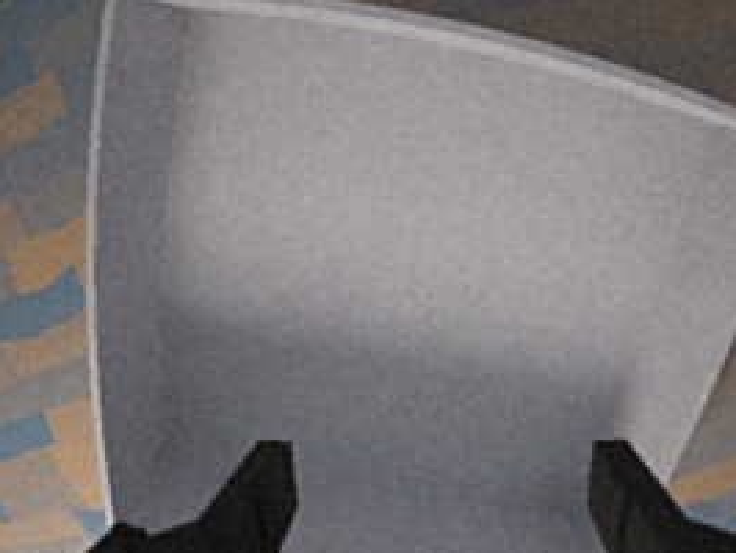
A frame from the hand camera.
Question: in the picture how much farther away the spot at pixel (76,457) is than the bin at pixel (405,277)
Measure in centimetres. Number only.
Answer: 6.7

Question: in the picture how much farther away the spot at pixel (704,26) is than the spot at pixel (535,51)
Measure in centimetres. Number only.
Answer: 6.0

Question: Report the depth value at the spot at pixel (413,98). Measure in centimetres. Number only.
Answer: 29.1

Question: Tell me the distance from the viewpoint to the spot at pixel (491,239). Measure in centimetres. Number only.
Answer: 31.1

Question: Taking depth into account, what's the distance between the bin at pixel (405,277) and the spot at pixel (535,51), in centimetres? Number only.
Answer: 15.0

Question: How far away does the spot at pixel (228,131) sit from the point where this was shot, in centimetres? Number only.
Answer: 30.4

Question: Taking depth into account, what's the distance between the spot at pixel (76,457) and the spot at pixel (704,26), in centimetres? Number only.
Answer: 48.0

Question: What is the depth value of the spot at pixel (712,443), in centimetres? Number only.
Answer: 34.3

